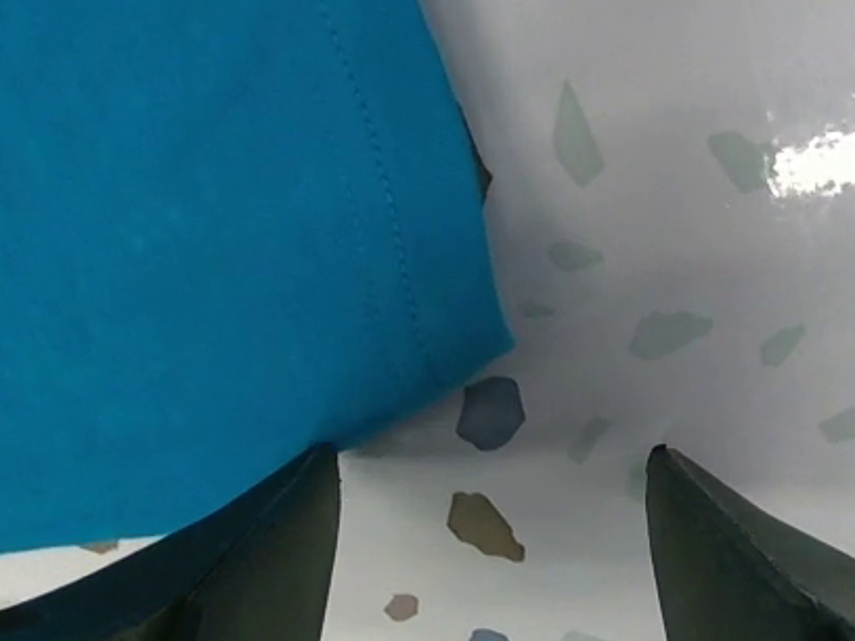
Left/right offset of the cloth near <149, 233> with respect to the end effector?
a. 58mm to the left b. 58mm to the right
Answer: a
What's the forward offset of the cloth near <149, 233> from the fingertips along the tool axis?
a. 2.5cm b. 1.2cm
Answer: a
